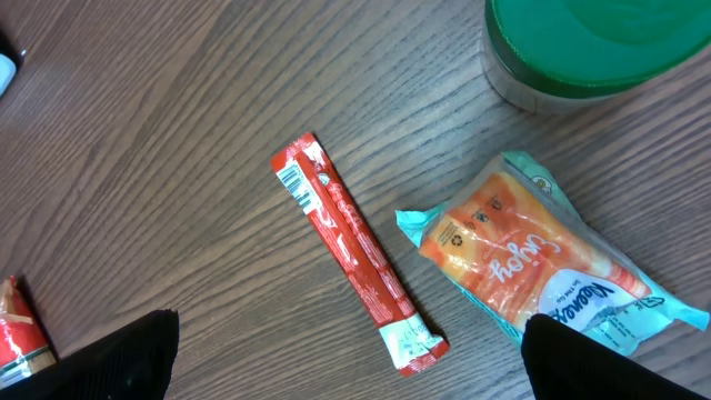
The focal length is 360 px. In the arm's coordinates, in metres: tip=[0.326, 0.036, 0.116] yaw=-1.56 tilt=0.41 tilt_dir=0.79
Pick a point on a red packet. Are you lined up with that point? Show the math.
Red packet: at (302, 166)
Where the gripper would land: (409, 237)
Offset right in the image ≈ -0.068 m
Offset up in the image ≈ 0.036 m
Image right, in the arm's axes = (cos(yaw), sin(yaw)) = (cos(-1.56), sin(-1.56)) = (0.011, -1.000)
Image up, in the arm's axes = (-sin(yaw), cos(yaw)) = (1.000, 0.011)
Move = offset right * image right + offset up * image up = -0.068 * (0.011, -1.000) + 0.036 * (1.000, 0.011) = (0.035, 0.068) m
Goal = tip + move = (0.326, 0.036) + (0.035, 0.068) = (0.361, 0.104) m
Distance to move = sqrt(0.035^2 + 0.068^2) = 0.076 m
Lined up (within 0.02 m)? 0.076 >= 0.02, so no
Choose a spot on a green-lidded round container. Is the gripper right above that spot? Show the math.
Green-lidded round container: at (573, 50)
Where the gripper would land: (409, 237)
Offset right in the image ≈ 0.056 m
Offset up in the image ≈ 0.077 m
Image right, in the arm's axes = (cos(yaw), sin(yaw)) = (cos(-1.56), sin(-1.56)) = (0.011, -1.000)
Image up, in the arm's axes = (-sin(yaw), cos(yaw)) = (1.000, 0.011)
Move = offset right * image right + offset up * image up = 0.056 * (0.011, -1.000) + 0.077 * (1.000, 0.011) = (0.078, -0.055) m
Goal = tip + move = (0.326, 0.036) + (0.078, -0.055) = (0.404, -0.019) m
Distance to move = sqrt(0.078^2 + (-0.055)^2) = 0.095 m
Lined up (within 0.02 m)? 0.095 >= 0.02, so no
